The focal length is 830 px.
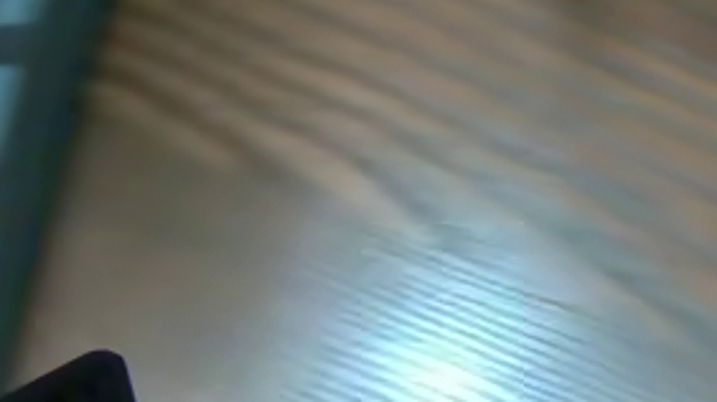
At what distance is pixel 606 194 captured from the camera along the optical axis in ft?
0.713

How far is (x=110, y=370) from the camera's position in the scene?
0.102 metres

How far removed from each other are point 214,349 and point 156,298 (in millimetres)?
23

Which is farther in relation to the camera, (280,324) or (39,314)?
(39,314)

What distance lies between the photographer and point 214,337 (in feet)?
0.859

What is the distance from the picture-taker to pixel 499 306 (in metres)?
0.232

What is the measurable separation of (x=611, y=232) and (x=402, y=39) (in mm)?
78

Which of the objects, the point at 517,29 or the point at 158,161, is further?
the point at 158,161

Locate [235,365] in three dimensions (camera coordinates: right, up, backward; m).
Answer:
(-0.034, -0.047, -0.261)

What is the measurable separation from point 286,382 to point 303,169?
0.207ft

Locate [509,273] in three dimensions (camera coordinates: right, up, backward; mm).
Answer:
(42, -20, -230)

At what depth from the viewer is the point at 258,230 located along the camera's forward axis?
0.252 m

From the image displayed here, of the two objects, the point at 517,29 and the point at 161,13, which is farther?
the point at 161,13

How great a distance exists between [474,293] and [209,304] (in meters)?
0.079

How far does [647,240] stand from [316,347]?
10.0 cm

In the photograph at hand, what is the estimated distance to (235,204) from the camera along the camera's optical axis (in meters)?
0.253

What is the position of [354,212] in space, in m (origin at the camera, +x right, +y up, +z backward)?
(0.000, -0.003, -0.242)

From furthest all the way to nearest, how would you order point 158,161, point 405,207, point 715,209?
point 158,161 > point 405,207 > point 715,209

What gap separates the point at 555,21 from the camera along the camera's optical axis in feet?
0.704

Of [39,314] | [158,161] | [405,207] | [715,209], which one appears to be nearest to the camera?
[715,209]

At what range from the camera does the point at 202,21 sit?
0.248m

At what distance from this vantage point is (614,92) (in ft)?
0.696

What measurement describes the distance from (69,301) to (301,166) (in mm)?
86
